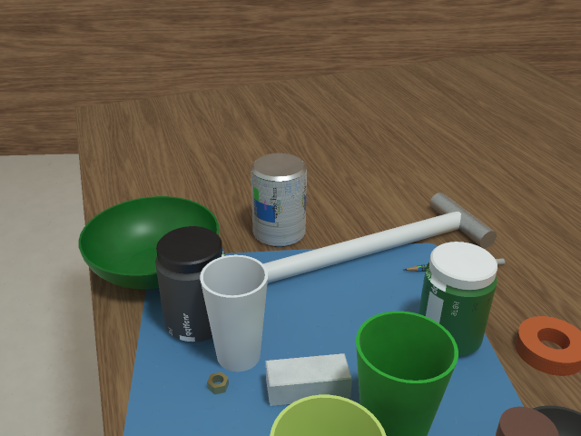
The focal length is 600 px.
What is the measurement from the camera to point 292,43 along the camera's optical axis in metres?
2.740

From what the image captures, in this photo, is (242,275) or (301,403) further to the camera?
(242,275)

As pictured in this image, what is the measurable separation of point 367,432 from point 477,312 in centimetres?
19.8

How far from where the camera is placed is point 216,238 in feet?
2.105

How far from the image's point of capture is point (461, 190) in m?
0.952

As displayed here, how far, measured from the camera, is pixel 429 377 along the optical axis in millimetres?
555

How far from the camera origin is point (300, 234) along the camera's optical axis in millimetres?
825

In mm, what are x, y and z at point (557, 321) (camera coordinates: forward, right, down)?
(678, 293, 113)

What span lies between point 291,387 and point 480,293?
0.208 meters

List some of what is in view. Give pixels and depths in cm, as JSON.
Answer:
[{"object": "cup", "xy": [404, 358], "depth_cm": 56.7}, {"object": "jar", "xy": [459, 292], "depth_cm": 60.6}]

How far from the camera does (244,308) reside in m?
0.575

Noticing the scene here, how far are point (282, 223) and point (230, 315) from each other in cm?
23.9

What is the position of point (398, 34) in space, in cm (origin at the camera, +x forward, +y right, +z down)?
(274.7, 48.5, -83.1)

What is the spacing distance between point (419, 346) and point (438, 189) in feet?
1.463

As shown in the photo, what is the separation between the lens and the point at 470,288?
23.69 inches

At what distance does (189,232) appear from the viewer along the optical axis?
65.1cm

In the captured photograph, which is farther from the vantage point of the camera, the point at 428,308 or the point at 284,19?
the point at 284,19

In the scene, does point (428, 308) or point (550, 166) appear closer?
point (428, 308)
